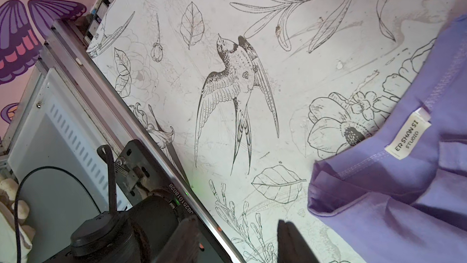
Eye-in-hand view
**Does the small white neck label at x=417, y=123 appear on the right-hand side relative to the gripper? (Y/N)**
Y

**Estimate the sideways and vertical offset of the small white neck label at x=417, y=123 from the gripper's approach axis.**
right: 6.1 inches, down: 1.0 inches

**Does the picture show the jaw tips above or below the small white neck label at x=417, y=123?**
below

